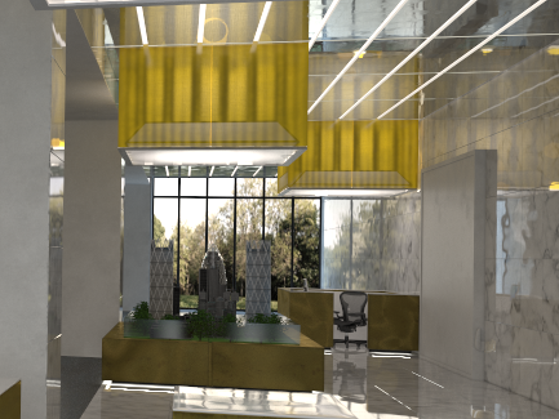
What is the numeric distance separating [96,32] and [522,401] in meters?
9.55

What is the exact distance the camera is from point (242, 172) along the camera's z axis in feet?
157

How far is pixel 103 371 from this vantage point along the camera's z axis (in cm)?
1950

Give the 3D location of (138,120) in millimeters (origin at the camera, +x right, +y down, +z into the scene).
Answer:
(-2289, -1541, 19399)

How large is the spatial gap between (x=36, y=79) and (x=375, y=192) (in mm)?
21399

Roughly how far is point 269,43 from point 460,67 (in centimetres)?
460

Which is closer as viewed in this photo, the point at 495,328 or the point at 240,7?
the point at 240,7

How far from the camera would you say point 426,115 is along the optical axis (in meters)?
29.9

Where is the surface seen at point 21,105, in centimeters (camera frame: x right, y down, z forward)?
(-256, -111, 1145)

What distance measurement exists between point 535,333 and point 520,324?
823 millimetres

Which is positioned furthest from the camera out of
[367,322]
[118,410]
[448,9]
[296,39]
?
[367,322]

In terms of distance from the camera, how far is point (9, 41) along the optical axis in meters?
11.5

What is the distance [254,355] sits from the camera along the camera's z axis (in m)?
19.7

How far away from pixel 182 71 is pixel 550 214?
20.6 ft

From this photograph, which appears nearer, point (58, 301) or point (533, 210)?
point (58, 301)

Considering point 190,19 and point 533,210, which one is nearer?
point 190,19

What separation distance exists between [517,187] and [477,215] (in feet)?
7.07

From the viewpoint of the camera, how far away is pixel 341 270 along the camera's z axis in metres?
44.8

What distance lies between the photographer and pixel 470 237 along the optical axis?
81.7 ft

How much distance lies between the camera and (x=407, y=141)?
30746 mm

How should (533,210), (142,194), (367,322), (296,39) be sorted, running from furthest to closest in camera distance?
1. (142,194)
2. (367,322)
3. (533,210)
4. (296,39)

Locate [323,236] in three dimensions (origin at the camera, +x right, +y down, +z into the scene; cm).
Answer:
(169, 116, 5043)

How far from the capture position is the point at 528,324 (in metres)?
21.6
